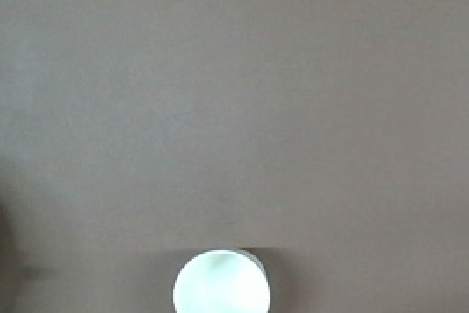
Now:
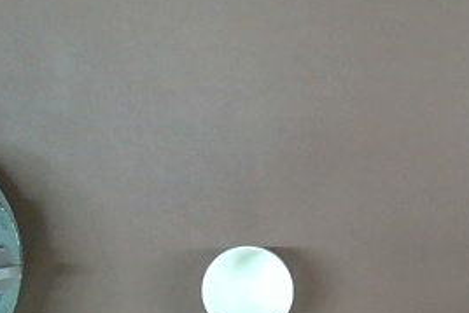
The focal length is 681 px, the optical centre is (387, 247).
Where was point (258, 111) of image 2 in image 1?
[232, 105]
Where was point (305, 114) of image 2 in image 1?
[282, 108]
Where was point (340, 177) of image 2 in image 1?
[319, 174]
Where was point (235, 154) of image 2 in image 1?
[209, 151]
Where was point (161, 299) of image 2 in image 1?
[135, 303]
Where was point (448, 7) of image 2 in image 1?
out of view
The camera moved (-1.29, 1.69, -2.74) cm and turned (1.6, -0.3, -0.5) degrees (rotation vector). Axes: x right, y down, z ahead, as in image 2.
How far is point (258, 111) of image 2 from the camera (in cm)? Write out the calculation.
Match in image 1: (232, 105)
Lens distortion: small
With the camera's turn undone = (232, 105) rotated by (-1.6, 0.3, 0.5) degrees = (238, 124)
Parallax in x = 238 - 258 = -20 px
Pixels from centre = 238 - 387 = -149 px
Depth = (focal length * move right - pixels from centre * move ahead) / parallax = (681 * (-1.29) - (-149) * (-2.74)) / (-20) = (-878.49 - 408.26) / (-20) = -1286.75 / (-20) = 64.3 cm
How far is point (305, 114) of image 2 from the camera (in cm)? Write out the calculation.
Match in image 1: (282, 108)
Lens distortion: small
With the camera's turn undone = (282, 108) rotated by (-1.6, 0.3, 0.5) degrees = (287, 127)
Parallax in x = 287 - 305 = -18 px
Pixels from centre = 287 - 387 = -100 px
Depth = (focal length * move right - pixels from centre * move ahead) / parallax = (681 * (-1.29) - (-100) * (-2.74)) / (-18) = (-878.49 - 274) / (-18) = -1152.49 / (-18) = 64.0 cm
